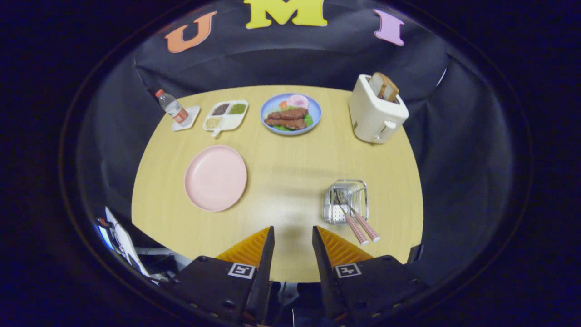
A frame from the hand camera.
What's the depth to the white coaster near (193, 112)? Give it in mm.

478

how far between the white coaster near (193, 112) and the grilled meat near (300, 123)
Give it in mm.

479

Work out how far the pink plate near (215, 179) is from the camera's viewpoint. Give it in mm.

374

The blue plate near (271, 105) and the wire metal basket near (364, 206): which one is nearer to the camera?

wire metal basket

